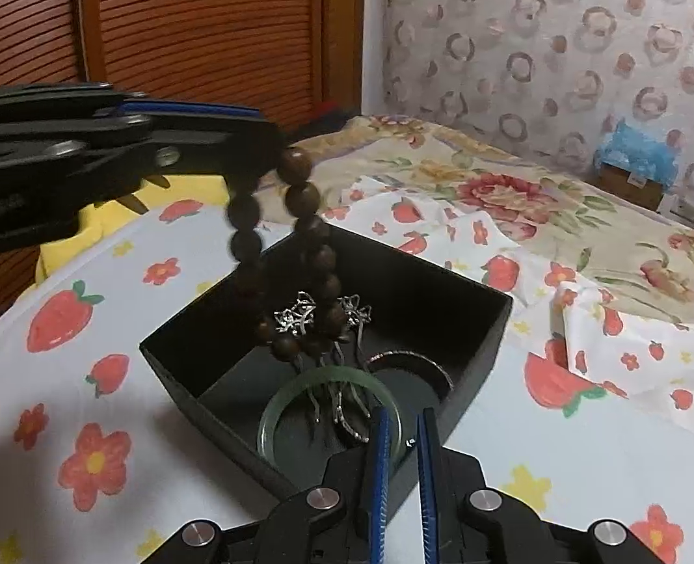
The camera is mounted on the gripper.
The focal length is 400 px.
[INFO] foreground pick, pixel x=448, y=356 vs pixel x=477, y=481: pixel x=477, y=481
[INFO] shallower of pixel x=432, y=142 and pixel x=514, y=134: pixel x=432, y=142
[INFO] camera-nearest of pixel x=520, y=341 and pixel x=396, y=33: pixel x=520, y=341
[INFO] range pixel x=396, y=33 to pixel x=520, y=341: 1963 mm
